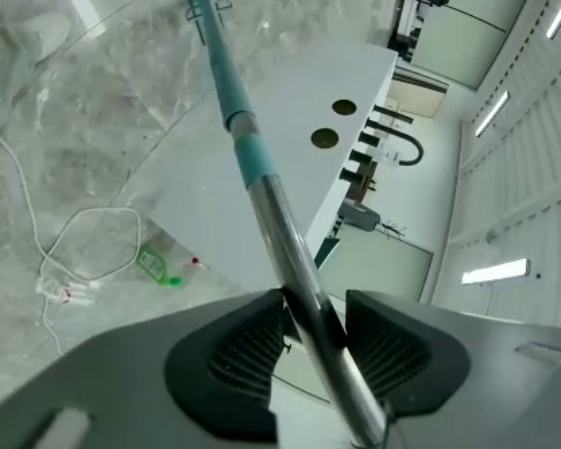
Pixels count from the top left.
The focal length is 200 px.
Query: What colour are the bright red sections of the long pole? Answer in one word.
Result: Teal
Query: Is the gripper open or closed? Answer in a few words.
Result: Closed around an object
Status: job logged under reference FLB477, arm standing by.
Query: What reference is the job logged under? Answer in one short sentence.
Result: The job is logged under reference FLB477.
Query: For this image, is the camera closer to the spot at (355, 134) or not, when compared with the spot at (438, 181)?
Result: Yes.
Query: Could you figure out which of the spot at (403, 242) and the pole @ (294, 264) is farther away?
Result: Looks like the spot at (403, 242).
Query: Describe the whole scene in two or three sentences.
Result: A gripper with black ridged pads holds a long pole with shiny metal and teal sections. Beyond it is a white surface with two round holes, next to a shiny grey marbled floor with a white cable and a small green item on it. The view is tilted, with white walls and bright strip lights on the right.
